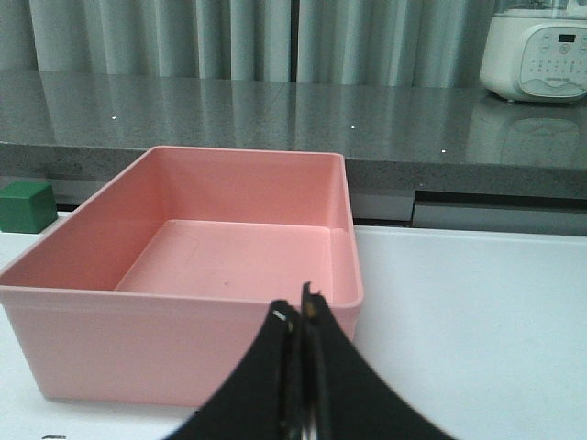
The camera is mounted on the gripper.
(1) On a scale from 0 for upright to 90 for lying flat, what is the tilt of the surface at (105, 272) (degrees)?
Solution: 3
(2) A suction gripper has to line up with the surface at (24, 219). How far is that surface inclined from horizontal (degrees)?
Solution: 89
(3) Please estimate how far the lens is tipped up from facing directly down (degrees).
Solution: 64
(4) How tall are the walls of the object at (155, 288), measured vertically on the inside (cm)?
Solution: 9.8
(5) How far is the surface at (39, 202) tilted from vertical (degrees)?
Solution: 2
